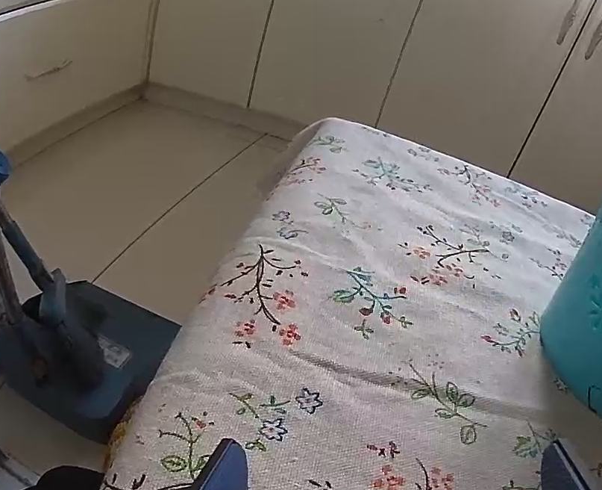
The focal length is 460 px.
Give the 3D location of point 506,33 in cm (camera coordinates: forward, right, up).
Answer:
(94.6, 45.8, 53.0)

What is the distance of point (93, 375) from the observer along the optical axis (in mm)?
552

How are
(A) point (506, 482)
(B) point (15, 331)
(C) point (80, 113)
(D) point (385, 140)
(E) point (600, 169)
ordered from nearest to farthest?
(A) point (506, 482) < (D) point (385, 140) < (B) point (15, 331) < (E) point (600, 169) < (C) point (80, 113)

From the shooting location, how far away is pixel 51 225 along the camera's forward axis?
2.895ft

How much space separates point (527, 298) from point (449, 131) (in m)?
0.98

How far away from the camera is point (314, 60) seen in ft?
3.83

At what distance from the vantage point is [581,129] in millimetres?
977

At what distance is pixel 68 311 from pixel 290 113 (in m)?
0.90

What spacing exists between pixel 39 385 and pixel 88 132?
2.893ft

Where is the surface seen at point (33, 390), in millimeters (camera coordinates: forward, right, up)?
(539, -383, -177)

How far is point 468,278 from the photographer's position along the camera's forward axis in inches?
9.43

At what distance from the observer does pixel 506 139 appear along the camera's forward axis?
1078 millimetres

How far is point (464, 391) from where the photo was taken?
176 mm

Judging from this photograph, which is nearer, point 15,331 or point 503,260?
point 503,260

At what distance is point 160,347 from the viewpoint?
0.68 m

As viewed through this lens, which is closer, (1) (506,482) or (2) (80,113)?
(1) (506,482)

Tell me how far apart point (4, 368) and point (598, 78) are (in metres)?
1.31

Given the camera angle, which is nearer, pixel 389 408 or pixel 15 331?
pixel 389 408

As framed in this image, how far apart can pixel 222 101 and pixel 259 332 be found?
1263mm

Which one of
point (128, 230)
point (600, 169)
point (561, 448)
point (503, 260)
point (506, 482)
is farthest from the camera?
point (600, 169)

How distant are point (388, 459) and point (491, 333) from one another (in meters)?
0.10

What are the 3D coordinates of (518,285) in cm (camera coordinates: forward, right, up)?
(24.9, 12.8, -2.2)

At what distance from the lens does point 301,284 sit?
0.680 ft
